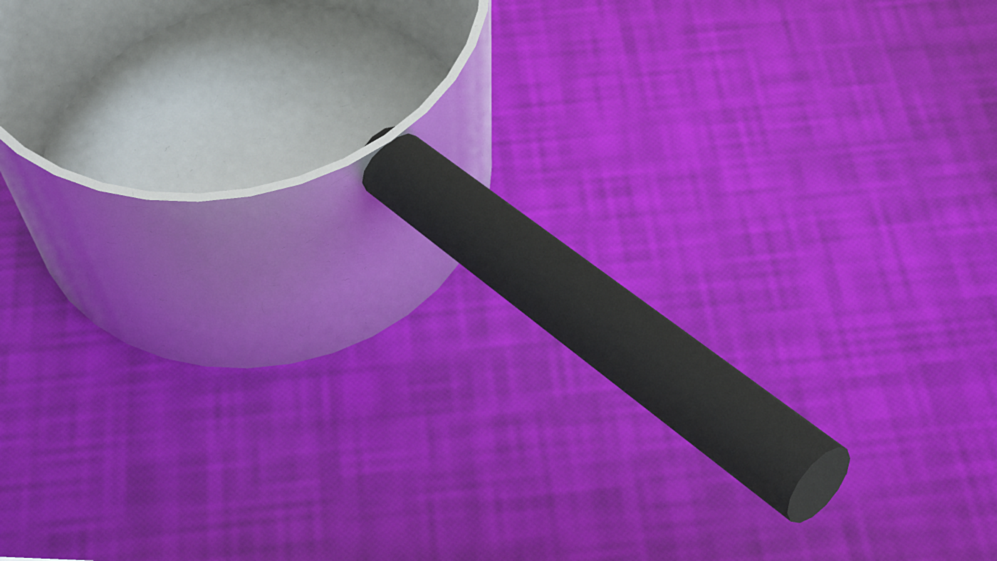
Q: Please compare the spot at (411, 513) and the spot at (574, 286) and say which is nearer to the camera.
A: The spot at (574, 286)
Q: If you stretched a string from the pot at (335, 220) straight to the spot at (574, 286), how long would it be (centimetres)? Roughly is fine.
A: About 9 cm
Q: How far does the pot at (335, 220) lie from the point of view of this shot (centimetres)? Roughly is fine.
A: About 51 cm
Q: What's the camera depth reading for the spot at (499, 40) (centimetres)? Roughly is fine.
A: About 64 cm
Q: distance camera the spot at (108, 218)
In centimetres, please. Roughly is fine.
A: About 50 cm
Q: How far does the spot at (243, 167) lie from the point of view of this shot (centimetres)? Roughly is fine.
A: About 61 cm
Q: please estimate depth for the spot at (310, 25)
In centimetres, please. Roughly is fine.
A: About 65 cm
